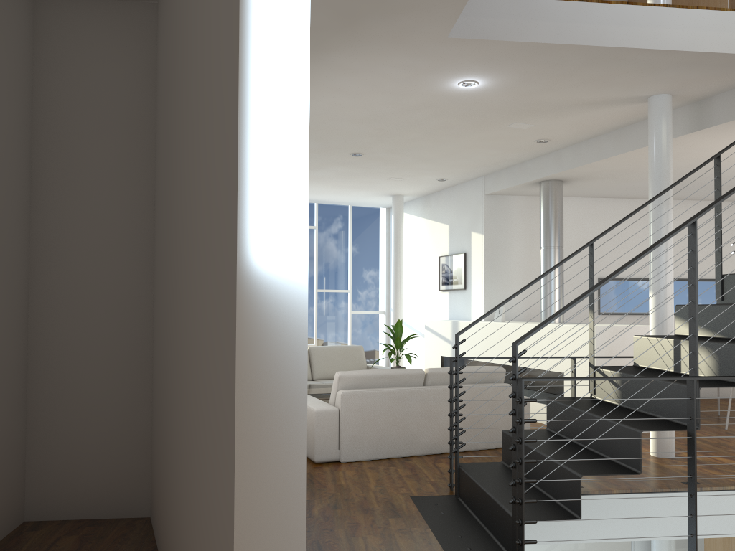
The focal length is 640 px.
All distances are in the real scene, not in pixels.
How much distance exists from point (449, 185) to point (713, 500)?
4.66m

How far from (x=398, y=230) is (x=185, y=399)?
6.35 metres

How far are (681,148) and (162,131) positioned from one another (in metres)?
3.93

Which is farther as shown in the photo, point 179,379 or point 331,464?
point 331,464

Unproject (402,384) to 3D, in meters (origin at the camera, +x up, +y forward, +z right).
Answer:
(-0.62, 4.23, 0.23)

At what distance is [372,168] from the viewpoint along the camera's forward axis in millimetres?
6491

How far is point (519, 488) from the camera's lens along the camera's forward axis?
2.38m

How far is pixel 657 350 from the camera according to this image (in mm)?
3218

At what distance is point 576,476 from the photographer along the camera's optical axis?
8.12 feet

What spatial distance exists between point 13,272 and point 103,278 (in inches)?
14.2

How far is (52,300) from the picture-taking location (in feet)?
9.54

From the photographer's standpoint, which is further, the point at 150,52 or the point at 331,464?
the point at 331,464

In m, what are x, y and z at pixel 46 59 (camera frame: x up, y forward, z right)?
(1.07, 2.93, -1.48)

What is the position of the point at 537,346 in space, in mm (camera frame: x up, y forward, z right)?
(-466, 5488, 1464)

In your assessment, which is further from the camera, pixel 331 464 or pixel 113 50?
pixel 331 464

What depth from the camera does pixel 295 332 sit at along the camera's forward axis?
1179 millimetres

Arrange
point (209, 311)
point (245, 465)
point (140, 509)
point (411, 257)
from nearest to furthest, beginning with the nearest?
point (245, 465) → point (209, 311) → point (140, 509) → point (411, 257)

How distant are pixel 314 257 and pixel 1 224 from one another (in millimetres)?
6099

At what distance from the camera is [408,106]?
4.51m

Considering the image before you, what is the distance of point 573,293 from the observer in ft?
22.7

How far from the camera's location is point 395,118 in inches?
189

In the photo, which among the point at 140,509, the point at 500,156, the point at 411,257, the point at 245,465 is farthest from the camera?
the point at 411,257

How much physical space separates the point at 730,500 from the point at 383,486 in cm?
190
